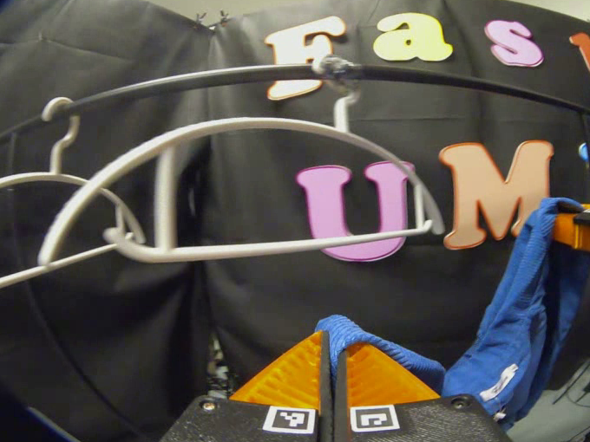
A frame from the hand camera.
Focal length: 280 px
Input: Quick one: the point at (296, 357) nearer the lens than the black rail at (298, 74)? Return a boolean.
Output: True
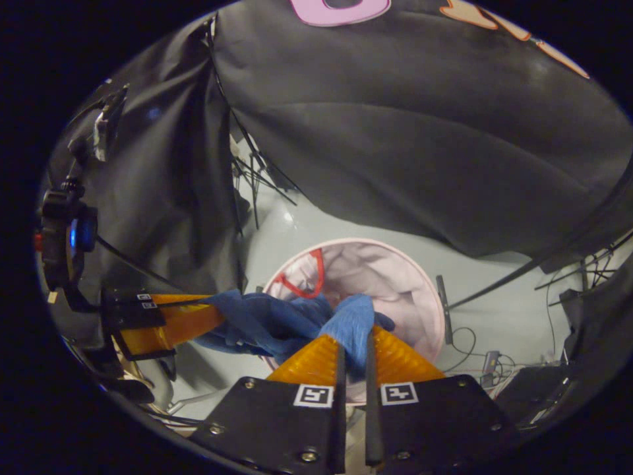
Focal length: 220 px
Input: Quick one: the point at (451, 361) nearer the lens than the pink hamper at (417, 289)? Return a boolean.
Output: False
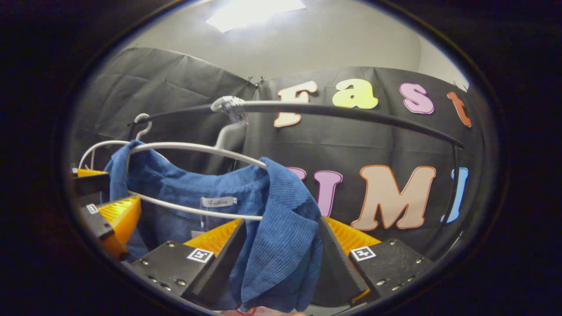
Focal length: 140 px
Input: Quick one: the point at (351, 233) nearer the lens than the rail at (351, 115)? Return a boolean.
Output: True
